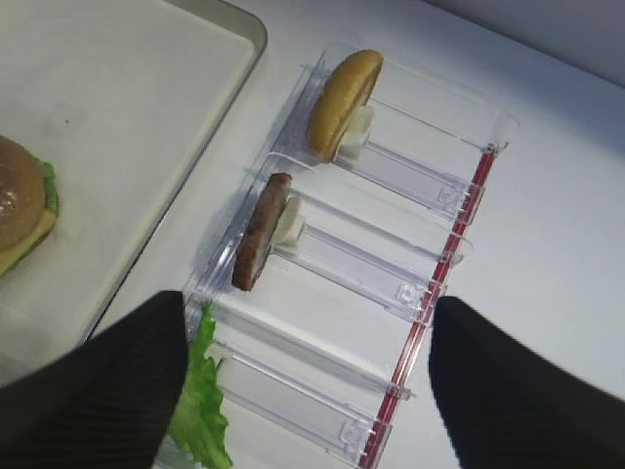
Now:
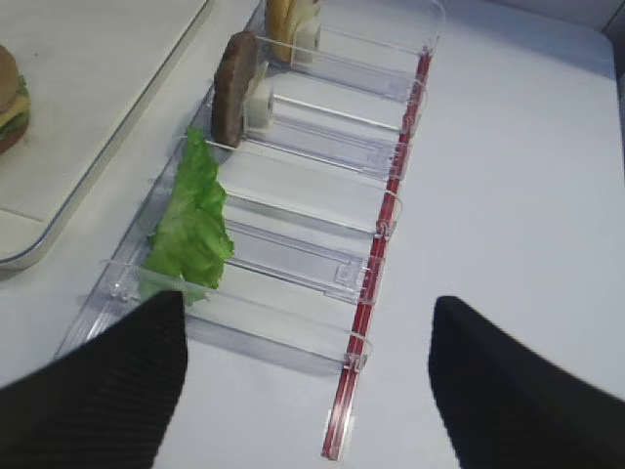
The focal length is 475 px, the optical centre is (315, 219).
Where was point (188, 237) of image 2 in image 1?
[194, 428]
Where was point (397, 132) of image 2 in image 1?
[437, 258]
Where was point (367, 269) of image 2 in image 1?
[372, 432]
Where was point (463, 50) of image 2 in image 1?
[535, 147]
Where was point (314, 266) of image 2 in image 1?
[321, 419]
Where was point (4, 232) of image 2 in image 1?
[32, 346]
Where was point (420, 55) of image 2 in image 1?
[483, 152]
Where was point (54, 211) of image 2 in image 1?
[78, 328]
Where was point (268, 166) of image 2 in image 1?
[292, 290]
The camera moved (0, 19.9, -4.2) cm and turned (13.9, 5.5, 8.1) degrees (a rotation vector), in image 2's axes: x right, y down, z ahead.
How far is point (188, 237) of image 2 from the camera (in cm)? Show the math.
Same point in image 1: (194, 428)
Lens distortion: small
Without the rotation = (194, 428) rotated by (-13.9, -5.5, -8.1) degrees = (166, 618)
Parallax in y = 618 - 237 = 381 px
Pixels from centre = 618 - 219 = 399 px
Depth = (focal length * move down - pixels from centre * move ahead) / parallax = (475 * 19.9 - 399 * (-4.2)) / 381 = (9452.5 - (-1675.8)) / 381 = 11128.3 / 381 = 29.2 cm
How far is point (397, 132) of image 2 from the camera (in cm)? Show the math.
Same point in image 1: (437, 258)
Lens distortion: small
Without the rotation = (437, 258) rotated by (-13.9, -5.5, -8.1) degrees = (406, 361)
Parallax in y = 361 - 132 = 229 px
Pixels from centre = 361 - 219 = 142 px
Depth = (focal length * move down - pixels from centre * move ahead) / parallax = (475 * 19.9 - 142 * (-4.2)) / 229 = (9452.5 - (-596.4)) / 229 = 10048.9 / 229 = 43.9 cm
